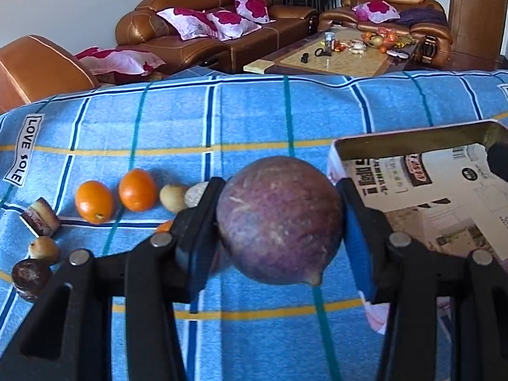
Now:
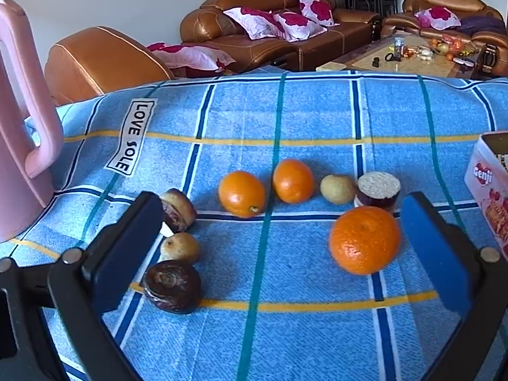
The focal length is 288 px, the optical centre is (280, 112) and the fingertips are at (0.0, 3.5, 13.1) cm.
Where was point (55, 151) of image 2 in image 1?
out of view
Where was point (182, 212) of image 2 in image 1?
[46, 218]
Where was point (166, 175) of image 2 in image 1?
[45, 184]
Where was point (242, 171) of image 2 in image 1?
[96, 180]
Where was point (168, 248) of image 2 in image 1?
[32, 248]
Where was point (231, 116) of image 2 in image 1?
[98, 128]
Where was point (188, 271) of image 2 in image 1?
[41, 269]
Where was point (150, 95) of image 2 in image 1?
[40, 110]
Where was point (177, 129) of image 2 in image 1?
[56, 142]
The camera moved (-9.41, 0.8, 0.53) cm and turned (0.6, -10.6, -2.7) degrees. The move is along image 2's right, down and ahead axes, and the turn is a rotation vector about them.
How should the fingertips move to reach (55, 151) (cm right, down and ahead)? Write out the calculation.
Match in image 1: out of view, so can't triangulate
Depth by eye ≈ 20.1 cm
Right of the camera ≈ -20.6 cm
Down from the camera ≈ 3.5 cm
From the fingertips = (right, down, depth) - fingertips = (-20.6, 3.5, 20.1) - (0.0, 3.5, 13.1) = (-20.6, 0.0, 7.0) cm
Would closing now pinch that exact spot? no
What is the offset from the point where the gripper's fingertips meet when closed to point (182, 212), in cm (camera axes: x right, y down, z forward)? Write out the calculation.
Match in image 1: (46, 218)
Lens distortion: too large to triangulate
Depth by eye ≈ 19.4 cm
Right of the camera ≈ -7.2 cm
Down from the camera ≈ 7.3 cm
From the fingertips = (right, down, depth) - fingertips = (-7.2, 7.3, 19.4) - (0.0, 3.5, 13.1) = (-7.2, 3.8, 6.3) cm
Would closing now pinch that exact spot? no
